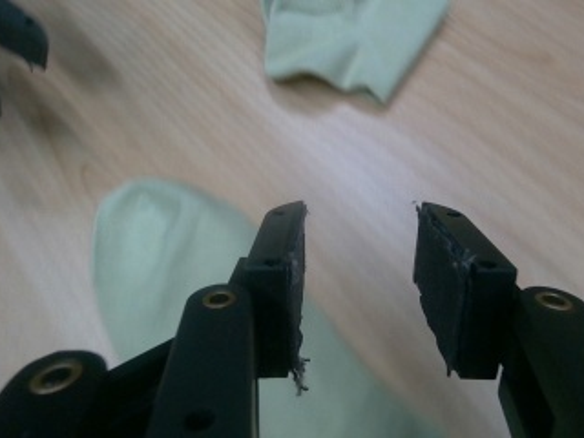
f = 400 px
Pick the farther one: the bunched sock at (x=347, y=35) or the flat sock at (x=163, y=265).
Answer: That would be the bunched sock.
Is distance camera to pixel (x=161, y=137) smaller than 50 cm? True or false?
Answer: true
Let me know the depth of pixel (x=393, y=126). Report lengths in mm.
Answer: The depth is 197 mm.
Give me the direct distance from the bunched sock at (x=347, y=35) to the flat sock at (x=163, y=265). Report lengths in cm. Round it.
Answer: approx 16 cm
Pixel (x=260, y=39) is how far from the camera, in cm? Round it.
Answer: Around 23 cm.
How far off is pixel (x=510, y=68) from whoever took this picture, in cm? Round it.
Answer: Roughly 20 cm.
